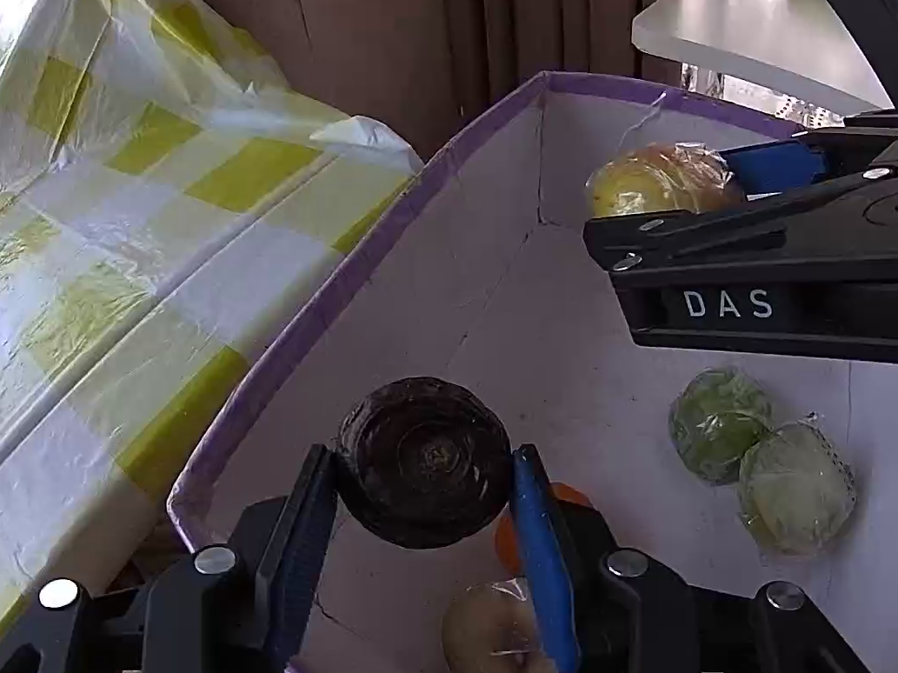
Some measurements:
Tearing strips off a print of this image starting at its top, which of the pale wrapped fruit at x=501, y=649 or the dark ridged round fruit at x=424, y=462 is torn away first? the dark ridged round fruit
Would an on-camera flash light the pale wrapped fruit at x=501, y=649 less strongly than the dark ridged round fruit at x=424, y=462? yes
